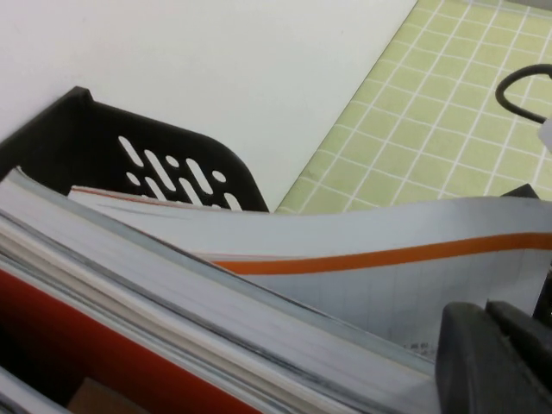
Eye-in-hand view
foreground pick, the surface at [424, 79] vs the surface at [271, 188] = surface at [271, 188]
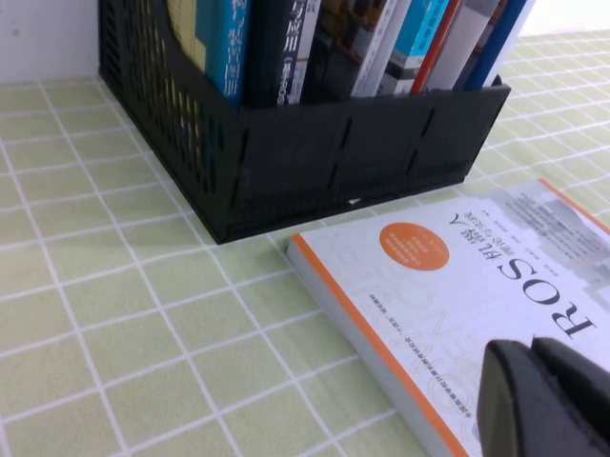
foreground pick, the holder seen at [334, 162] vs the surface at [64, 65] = holder seen at [334, 162]
